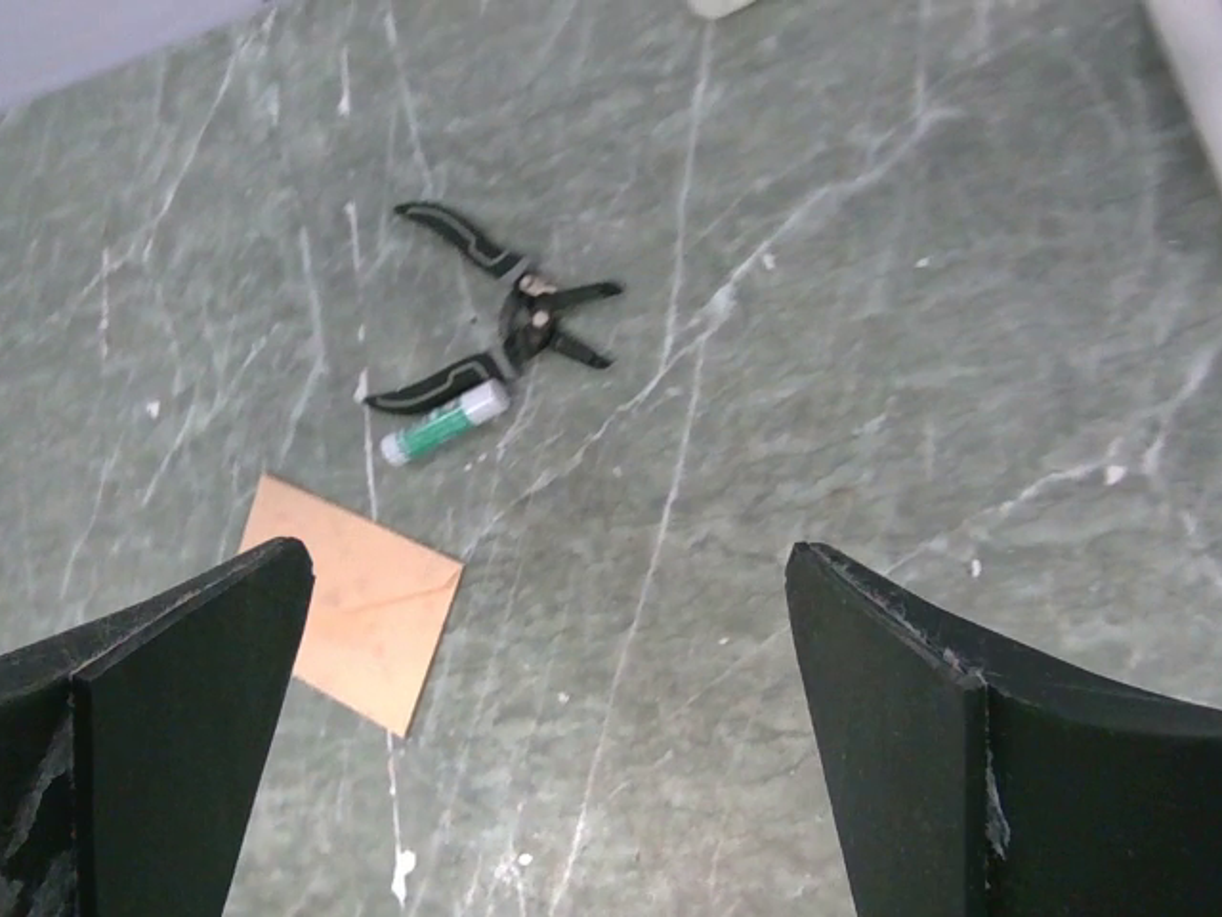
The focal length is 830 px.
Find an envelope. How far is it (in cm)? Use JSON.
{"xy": [382, 581], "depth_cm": 51.2}
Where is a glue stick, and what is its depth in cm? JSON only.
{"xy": [455, 419], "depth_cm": 48.8}
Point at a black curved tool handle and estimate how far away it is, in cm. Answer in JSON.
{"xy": [432, 214], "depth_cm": 51.3}
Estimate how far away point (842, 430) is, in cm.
42.7
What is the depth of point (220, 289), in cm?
57.9
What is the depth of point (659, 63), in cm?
47.5
